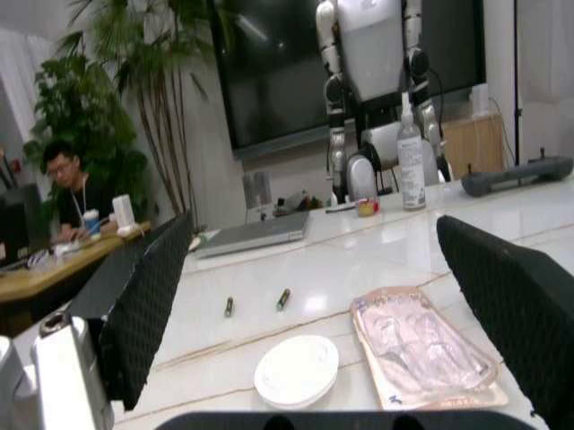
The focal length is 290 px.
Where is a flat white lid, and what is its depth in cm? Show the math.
Position in the image: (298, 369)
Edge pixels: (261, 395), (335, 348)
Apparent size = √((335 − 261)² + (395 − 348)²) = 88 px
Actual size ≈ 9.6 cm
Distance = focal length × actual size ÷ apparent size = 290 × 9.6 ÷ 88 = 31.6 cm
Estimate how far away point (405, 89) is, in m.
1.028
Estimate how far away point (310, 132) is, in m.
2.376
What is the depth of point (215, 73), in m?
2.561
